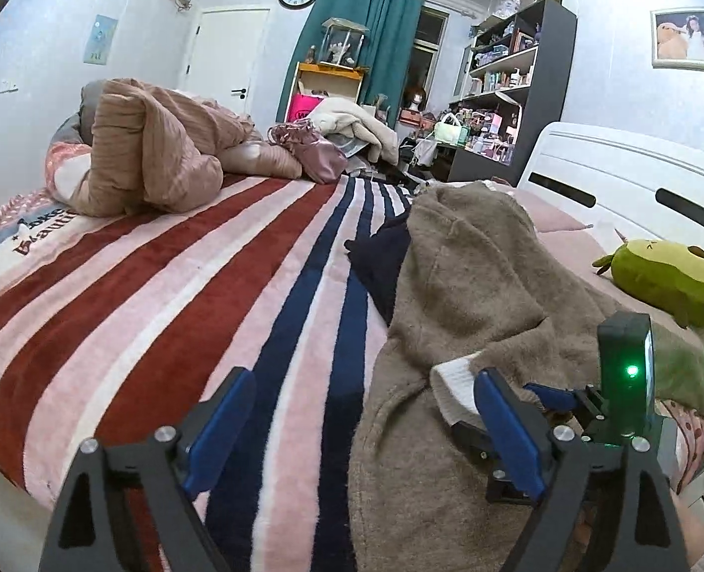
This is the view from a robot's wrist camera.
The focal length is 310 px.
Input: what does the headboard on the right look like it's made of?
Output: it looks like white-painted wood.
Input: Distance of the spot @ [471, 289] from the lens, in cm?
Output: 30.2
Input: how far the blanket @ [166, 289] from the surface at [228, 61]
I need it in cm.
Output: 328.9
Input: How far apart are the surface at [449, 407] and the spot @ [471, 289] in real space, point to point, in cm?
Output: 13.3
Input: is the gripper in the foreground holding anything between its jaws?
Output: no, nothing between them
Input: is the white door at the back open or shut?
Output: the door looks shut.
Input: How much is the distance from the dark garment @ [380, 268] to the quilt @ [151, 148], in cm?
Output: 44.8
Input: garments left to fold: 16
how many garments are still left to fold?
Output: 16 garments
